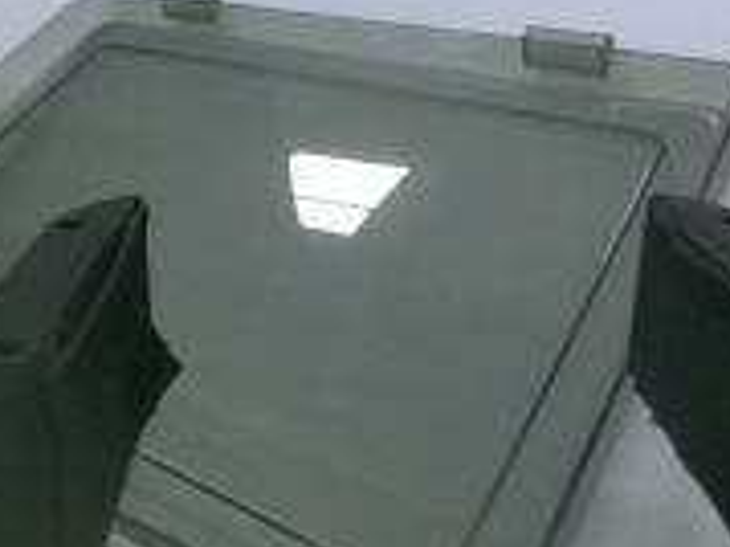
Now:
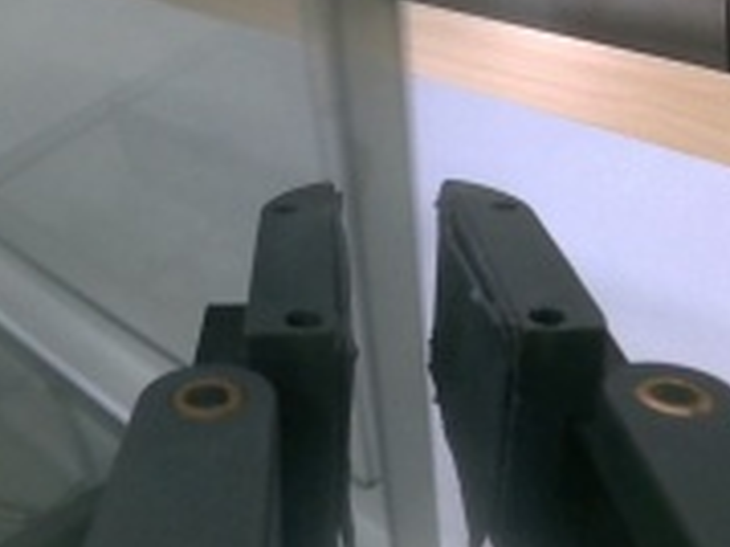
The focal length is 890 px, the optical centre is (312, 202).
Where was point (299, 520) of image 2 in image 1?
on the gripper
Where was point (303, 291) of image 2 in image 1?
on the gripper
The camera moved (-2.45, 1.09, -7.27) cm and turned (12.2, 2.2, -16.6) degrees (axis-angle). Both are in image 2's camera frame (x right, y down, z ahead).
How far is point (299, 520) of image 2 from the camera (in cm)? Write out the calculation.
Match in image 1: it moves with the camera, so can't triangulate
Estimated depth ≈ 7.4 cm
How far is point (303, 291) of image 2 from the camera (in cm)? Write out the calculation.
Match in image 1: it moves with the camera, so can't triangulate
Estimated depth ≈ 7.8 cm
